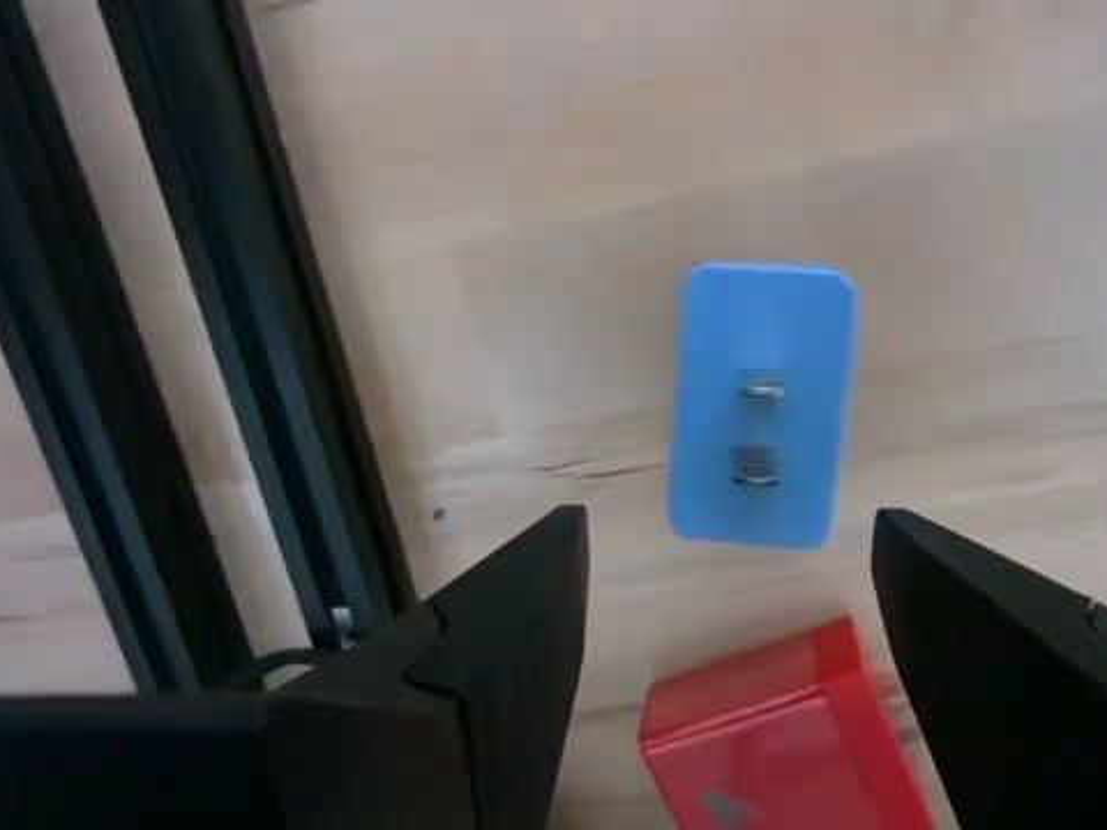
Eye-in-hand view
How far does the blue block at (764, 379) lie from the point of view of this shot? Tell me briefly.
Close to 124 mm.
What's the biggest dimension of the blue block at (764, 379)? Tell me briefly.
I make the blue block at (764, 379) about 48 mm.
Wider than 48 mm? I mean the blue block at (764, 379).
nope
